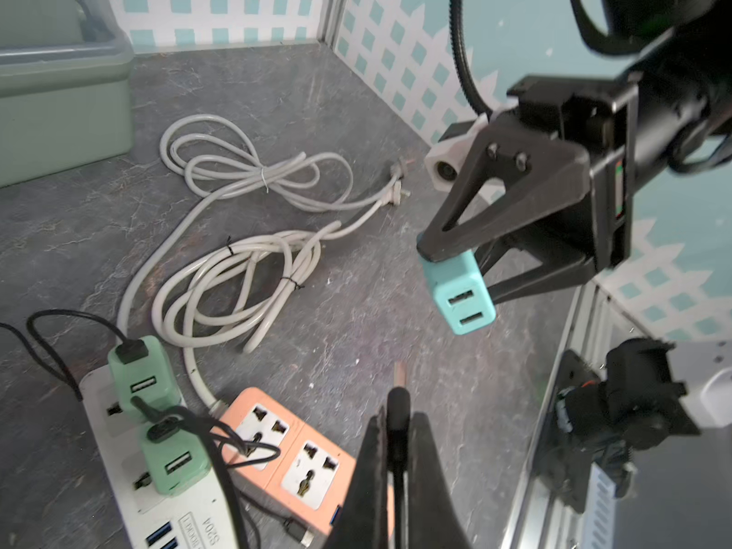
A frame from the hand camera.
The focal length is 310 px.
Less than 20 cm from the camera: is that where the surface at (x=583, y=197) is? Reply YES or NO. YES
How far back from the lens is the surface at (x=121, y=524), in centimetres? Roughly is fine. Approx. 23 cm
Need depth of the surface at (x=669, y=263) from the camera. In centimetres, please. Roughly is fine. Approx. 48 cm
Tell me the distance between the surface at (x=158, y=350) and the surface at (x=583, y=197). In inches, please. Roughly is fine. Approx. 10 in
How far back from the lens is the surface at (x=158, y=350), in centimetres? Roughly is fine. Approx. 21 cm
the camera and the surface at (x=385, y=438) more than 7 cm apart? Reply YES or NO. YES
